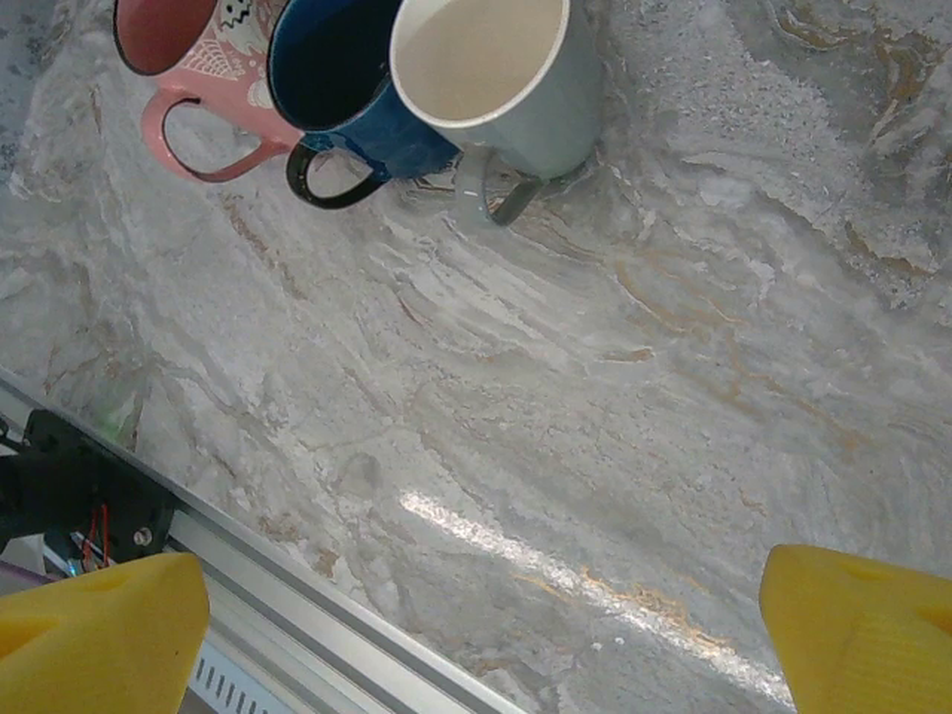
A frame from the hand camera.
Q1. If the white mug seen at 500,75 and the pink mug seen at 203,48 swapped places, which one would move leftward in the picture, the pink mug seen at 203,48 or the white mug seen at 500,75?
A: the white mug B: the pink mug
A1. A

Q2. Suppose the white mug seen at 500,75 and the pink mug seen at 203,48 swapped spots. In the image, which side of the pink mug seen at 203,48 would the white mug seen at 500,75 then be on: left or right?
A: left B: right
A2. A

